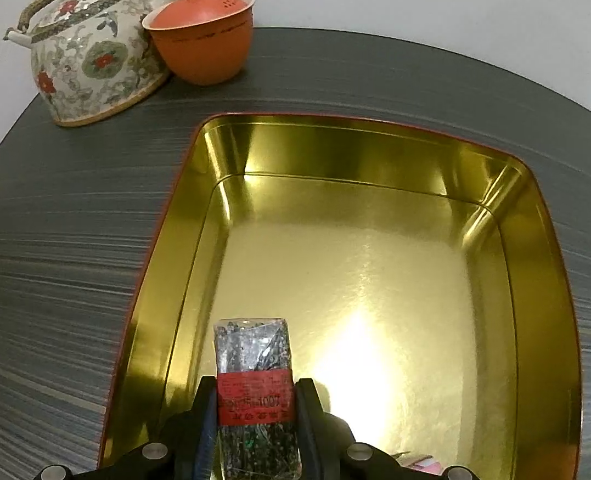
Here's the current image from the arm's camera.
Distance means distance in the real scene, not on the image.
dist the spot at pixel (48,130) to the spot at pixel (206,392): 30 centimetres
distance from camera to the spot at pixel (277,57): 29 centimetres
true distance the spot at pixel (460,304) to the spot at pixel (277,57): 26 centimetres
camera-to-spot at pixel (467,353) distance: 15 centimetres
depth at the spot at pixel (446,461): 12 centimetres
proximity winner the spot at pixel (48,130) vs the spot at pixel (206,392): The spot at pixel (206,392)
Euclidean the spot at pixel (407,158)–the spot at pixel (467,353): 10 centimetres
